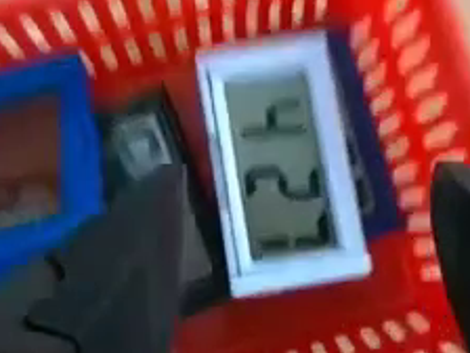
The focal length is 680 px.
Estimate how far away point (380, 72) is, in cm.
18.9
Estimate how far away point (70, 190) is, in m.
0.149
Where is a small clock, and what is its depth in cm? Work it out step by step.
Position in the image: (292, 234)
Opposite edges: (260, 43), (302, 287)
Span in the image = √((302 - 260)² + (287 - 43)²) = 248 px
Real span ≈ 6.3 cm
Distance from the camera = focal length × real span / span in the image = 680 × 6.3 / 248 = 17.3 cm
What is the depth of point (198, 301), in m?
0.183
